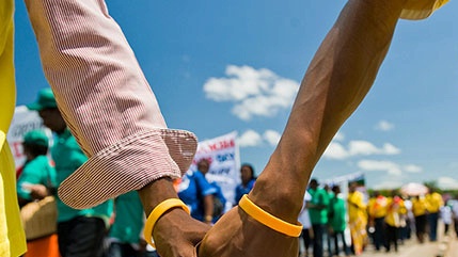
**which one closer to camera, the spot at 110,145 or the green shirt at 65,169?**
the spot at 110,145

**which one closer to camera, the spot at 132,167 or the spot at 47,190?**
the spot at 132,167

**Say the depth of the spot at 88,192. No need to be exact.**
~1.8 m

